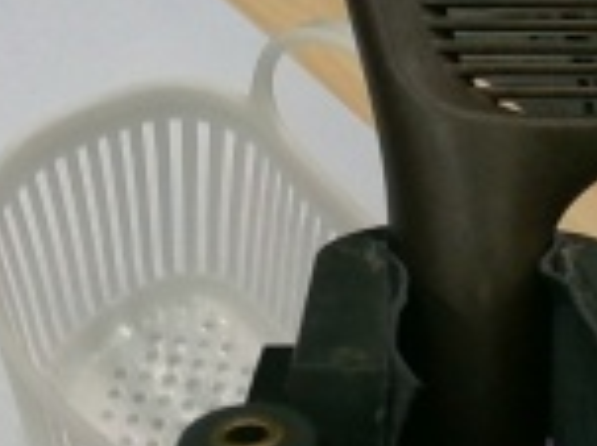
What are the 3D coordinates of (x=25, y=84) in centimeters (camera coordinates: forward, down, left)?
(38.7, -5.9, 11.5)

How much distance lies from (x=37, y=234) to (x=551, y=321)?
0.186 meters

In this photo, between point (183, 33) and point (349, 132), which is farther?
point (183, 33)

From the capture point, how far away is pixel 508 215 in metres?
0.092

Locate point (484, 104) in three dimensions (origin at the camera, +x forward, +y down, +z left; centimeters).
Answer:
(9.4, -1.3, -2.1)

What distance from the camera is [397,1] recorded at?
0.318ft

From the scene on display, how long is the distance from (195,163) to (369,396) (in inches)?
7.91

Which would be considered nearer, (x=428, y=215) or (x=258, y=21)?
(x=428, y=215)

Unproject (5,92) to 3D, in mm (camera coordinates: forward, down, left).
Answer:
(383, -55, 122)

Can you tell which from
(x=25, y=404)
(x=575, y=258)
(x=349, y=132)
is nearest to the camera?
(x=575, y=258)

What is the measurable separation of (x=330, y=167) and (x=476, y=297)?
28.4cm

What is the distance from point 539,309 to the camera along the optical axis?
92mm

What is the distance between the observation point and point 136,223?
0.278m

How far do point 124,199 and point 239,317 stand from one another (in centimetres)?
6.2

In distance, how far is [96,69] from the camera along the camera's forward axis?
398 millimetres

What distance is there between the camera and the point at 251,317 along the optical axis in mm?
302

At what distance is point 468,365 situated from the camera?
0.092m

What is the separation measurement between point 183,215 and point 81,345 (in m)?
0.055

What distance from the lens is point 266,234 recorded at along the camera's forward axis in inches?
10.90

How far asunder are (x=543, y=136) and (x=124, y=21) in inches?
14.14

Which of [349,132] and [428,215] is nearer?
[428,215]

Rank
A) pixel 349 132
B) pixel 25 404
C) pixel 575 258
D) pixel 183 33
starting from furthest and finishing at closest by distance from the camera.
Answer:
pixel 183 33 → pixel 349 132 → pixel 25 404 → pixel 575 258

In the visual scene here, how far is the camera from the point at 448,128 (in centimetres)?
9.3
